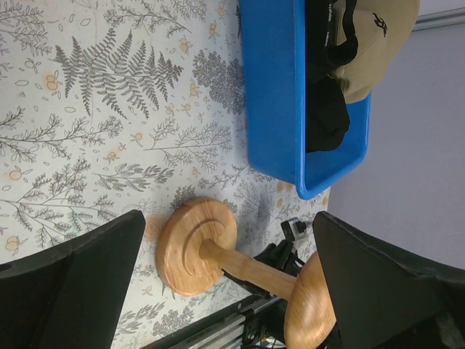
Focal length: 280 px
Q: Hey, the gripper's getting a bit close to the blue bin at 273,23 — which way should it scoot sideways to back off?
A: left
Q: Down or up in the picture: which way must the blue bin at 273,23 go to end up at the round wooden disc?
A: down
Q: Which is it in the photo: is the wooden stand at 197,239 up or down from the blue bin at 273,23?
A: down
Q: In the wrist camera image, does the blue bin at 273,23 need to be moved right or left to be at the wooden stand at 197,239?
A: left
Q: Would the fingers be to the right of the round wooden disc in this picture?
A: yes
